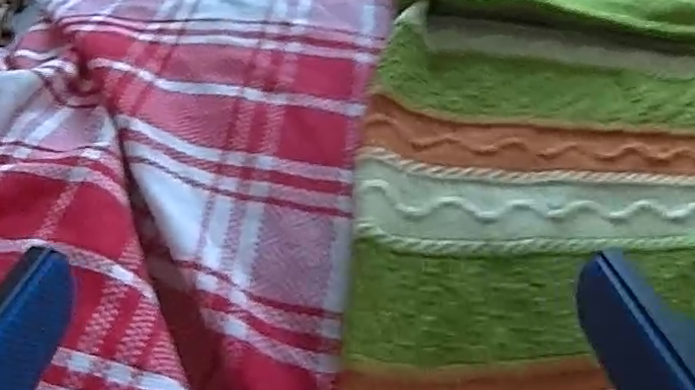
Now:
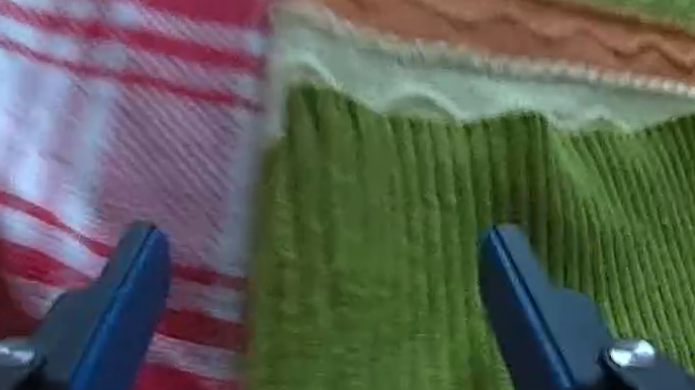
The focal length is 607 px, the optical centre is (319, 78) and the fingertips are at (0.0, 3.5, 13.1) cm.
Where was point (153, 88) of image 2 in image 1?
[285, 206]
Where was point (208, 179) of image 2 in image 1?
[320, 258]
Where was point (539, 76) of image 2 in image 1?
[536, 182]
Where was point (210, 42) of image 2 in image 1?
[319, 177]
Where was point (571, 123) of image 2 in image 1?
[560, 211]
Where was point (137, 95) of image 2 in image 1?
[275, 211]
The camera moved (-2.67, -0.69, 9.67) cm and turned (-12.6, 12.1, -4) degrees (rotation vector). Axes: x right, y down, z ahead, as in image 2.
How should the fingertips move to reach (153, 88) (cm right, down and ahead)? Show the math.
Same point in image 1: (285, 206)
Lens distortion: too large to triangulate
Depth by eye ≈ 15.0 cm
Right of the camera = (x - centre x) · depth / focal length = (153 - 319) · 15.0 / 607 = -4.1 cm
Down from the camera = (y - centre y) · depth / focal length = (88 - 78) · 15.0 / 607 = 0.2 cm
From the fingertips = (right, down, depth) - fingertips = (-4.1, 0.2, 15.0) - (0.0, 3.5, 13.1) = (-4.1, -3.3, 1.9) cm
Between the fingers? no
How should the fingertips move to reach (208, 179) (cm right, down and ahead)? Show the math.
Same point in image 1: (320, 258)
Lens distortion: too large to triangulate
Depth by eye ≈ 14.0 cm
Right of the camera = (x - centre x) · depth / focal length = (208 - 319) · 14.0 / 607 = -2.6 cm
Down from the camera = (y - centre y) · depth / focal length = (179 - 78) · 14.0 / 607 = 2.3 cm
From the fingertips = (right, down, depth) - fingertips = (-2.6, 2.3, 14.0) - (0.0, 3.5, 13.1) = (-2.6, -1.2, 0.9) cm
Between the fingers? maybe
